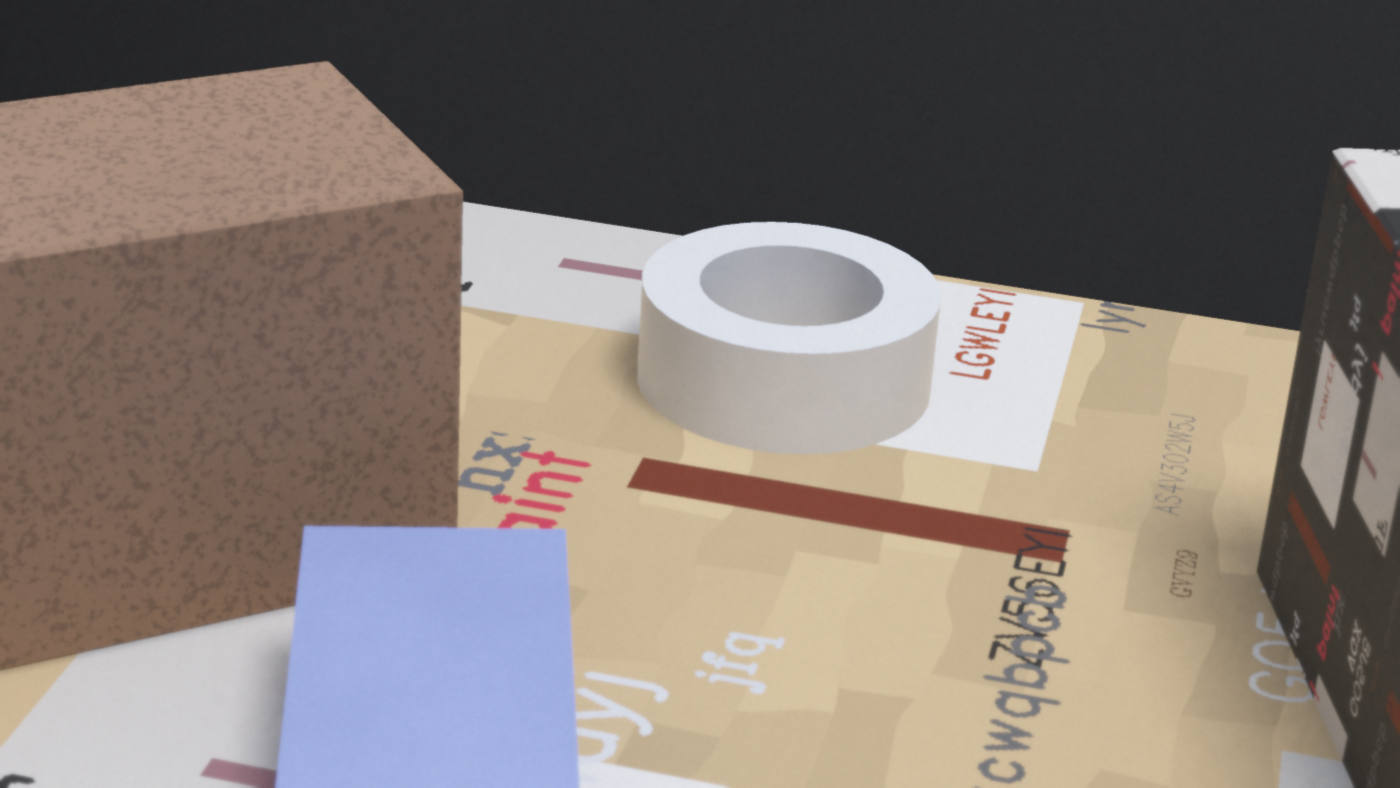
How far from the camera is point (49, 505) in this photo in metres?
0.372

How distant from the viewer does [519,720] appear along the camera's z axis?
337 mm

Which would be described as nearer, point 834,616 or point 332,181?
point 332,181

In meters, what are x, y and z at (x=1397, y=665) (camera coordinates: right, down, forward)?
(0.093, 0.036, 0.357)

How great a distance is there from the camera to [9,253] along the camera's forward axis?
35.3cm

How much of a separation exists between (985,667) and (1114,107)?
34.8cm

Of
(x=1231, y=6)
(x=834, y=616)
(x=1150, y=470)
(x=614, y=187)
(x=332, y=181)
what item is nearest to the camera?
(x=332, y=181)

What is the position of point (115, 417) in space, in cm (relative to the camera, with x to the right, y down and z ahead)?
(-8.1, 0.3, 37.1)

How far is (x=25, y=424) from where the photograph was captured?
0.365 metres

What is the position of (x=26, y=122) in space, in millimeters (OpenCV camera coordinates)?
(-98, -40, 392)

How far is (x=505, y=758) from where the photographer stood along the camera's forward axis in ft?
1.082

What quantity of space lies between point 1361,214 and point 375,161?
0.459 ft

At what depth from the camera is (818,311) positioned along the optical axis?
0.483 metres

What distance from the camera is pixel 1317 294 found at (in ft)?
1.296

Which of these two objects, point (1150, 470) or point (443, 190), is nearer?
point (443, 190)

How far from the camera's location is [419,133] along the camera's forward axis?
771mm

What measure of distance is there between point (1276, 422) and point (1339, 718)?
0.099 meters

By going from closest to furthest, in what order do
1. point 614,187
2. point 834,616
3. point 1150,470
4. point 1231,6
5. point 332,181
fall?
1. point 332,181
2. point 834,616
3. point 1150,470
4. point 1231,6
5. point 614,187

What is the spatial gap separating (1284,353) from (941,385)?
2.67 inches

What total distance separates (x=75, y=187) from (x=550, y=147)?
0.395 metres

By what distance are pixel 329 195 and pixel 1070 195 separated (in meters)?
0.389

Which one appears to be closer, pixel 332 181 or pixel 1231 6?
pixel 332 181

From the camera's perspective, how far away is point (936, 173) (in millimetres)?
738
